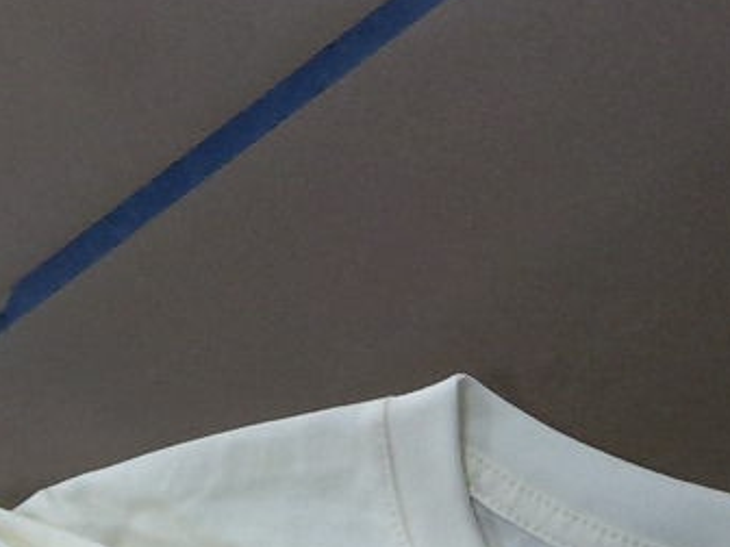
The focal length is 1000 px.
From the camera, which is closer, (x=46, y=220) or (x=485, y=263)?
(x=485, y=263)

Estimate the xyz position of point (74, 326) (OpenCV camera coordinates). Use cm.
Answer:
(-8.7, 1.6, 30.3)

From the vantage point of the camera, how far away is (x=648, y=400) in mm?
259

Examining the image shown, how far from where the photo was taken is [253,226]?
0.289 meters

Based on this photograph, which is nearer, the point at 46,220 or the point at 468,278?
the point at 468,278

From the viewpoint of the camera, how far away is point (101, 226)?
302mm

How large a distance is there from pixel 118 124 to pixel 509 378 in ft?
0.453

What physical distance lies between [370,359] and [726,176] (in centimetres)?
10.6

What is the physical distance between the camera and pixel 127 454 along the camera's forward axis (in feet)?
0.976

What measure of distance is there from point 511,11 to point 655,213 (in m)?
0.067

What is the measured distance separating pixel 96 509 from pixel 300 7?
0.520 ft

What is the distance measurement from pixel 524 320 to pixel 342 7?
0.102 m

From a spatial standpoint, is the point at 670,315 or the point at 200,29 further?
the point at 200,29

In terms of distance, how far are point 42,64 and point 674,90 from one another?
0.188 metres

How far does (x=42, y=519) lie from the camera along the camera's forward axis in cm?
30.4

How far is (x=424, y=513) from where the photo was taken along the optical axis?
27.4 cm

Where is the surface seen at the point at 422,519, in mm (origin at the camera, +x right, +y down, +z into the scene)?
(16, 67, 274)

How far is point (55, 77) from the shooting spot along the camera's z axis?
30.8cm

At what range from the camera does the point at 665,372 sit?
258mm

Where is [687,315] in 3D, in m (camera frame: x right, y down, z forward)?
(0.083, 0.011, 0.257)

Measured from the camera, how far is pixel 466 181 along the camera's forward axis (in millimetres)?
273
